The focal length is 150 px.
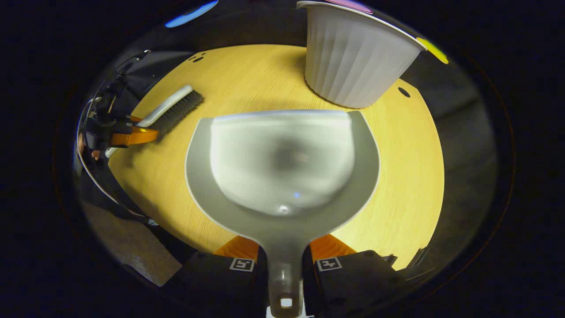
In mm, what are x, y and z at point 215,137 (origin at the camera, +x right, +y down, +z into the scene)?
(-91, -39, 172)

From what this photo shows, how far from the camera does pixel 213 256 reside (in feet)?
0.219

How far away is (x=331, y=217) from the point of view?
0.405ft

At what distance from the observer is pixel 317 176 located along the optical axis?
0.161 meters

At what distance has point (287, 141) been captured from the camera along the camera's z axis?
0.558 ft

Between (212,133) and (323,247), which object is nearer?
(323,247)

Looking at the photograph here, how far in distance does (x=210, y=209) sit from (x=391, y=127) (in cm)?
34.4

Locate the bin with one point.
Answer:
(353,57)

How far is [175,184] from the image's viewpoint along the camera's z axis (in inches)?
7.73

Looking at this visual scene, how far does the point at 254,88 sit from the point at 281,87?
5.7 centimetres

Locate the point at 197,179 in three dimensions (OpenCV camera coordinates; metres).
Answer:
(-0.095, 0.021, 0.134)

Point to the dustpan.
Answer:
(282, 163)

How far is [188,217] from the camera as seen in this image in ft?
0.592

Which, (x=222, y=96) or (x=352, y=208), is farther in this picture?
(x=222, y=96)

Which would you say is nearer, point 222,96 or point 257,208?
point 257,208

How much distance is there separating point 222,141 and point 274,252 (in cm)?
15.7

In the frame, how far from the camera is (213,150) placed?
16.9cm

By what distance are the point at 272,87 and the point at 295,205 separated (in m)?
0.256

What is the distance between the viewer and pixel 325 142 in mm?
167
